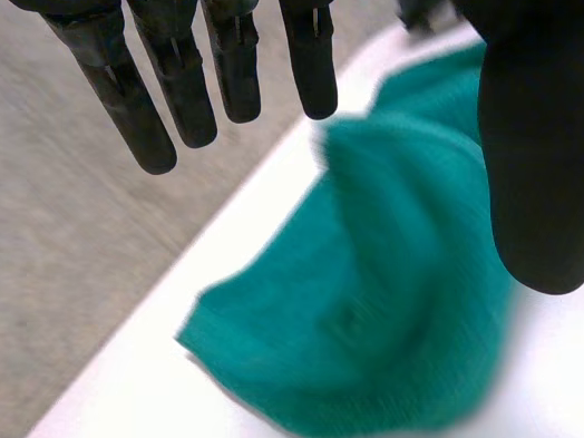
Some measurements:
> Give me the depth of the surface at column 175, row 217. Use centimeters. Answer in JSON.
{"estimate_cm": 69.7}
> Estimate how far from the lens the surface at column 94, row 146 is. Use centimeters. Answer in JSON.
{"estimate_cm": 63.1}
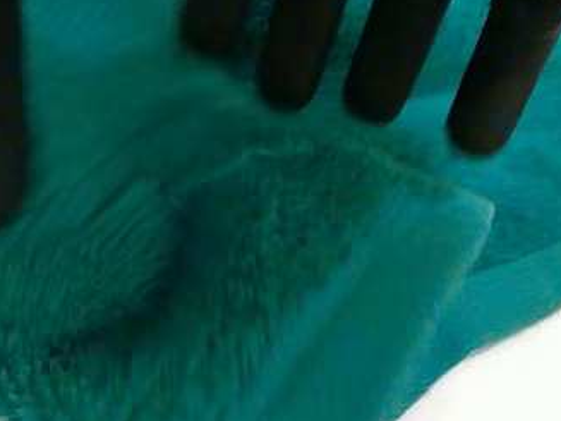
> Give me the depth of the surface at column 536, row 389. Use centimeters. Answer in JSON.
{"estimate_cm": 18.5}
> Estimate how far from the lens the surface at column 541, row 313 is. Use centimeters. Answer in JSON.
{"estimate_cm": 19.8}
